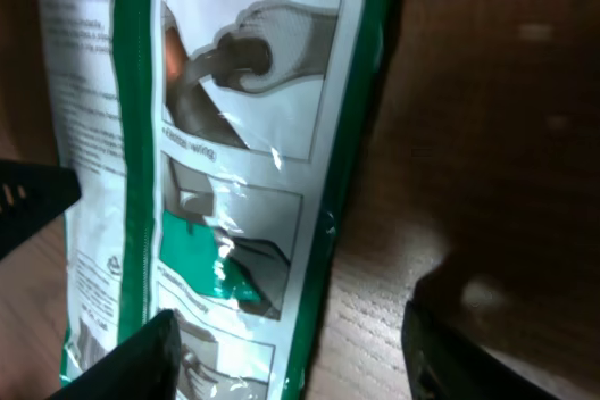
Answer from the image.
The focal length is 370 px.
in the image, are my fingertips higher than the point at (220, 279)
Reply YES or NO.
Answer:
NO.
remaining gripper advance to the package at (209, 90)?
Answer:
Roughly 3.1 cm ahead of the tips.
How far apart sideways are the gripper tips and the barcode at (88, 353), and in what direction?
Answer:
I'd say 9.6 cm left.
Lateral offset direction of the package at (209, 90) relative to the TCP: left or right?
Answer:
Left, I think.
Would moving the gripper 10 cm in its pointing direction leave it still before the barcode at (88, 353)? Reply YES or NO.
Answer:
NO
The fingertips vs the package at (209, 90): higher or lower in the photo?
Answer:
In the photo, the fingertips appear lower than the package at (209, 90).
